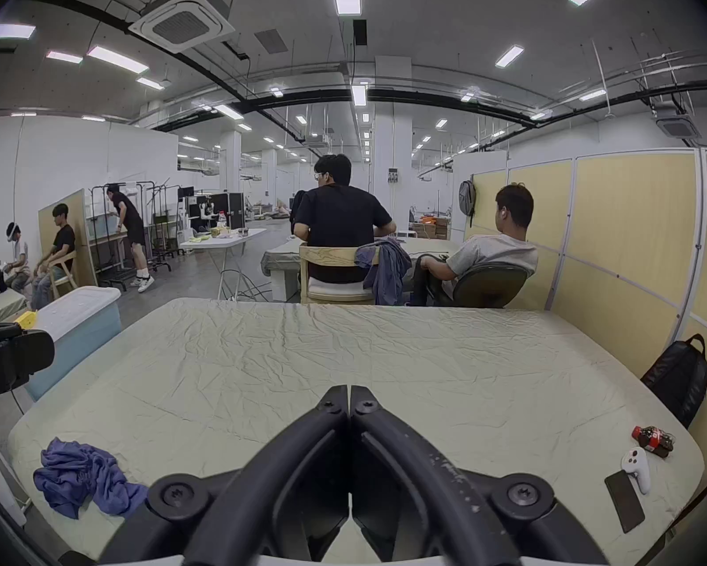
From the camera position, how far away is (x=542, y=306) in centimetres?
147.4

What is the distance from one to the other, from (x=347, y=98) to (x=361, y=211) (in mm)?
5434

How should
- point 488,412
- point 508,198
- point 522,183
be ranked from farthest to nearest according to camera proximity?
point 522,183 → point 508,198 → point 488,412

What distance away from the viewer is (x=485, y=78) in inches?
194.23

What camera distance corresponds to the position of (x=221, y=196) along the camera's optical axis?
18.724ft

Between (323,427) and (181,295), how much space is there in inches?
121.71

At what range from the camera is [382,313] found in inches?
40.26

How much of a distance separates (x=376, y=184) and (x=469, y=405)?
6149mm

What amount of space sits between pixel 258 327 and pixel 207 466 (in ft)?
1.912

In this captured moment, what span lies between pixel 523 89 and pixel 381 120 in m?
4.727

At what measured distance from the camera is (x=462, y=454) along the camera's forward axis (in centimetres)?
39.7

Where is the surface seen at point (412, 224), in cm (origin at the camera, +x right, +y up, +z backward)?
(152.1, 149.7, -621.0)

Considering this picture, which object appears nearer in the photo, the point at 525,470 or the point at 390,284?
the point at 525,470

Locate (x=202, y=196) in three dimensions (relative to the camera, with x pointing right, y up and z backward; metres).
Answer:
(-3.894, 2.228, -5.478)

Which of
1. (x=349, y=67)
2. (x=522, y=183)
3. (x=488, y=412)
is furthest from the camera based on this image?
(x=349, y=67)

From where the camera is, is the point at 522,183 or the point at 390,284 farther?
the point at 522,183

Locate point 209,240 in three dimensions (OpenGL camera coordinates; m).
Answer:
(-0.960, 0.281, -1.481)

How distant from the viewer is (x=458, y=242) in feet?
11.351

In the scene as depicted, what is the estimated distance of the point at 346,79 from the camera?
474.3cm

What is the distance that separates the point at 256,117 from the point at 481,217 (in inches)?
272.91

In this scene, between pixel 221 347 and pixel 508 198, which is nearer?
pixel 221 347

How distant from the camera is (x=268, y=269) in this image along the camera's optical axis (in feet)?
7.379

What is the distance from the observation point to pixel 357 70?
17.035 feet
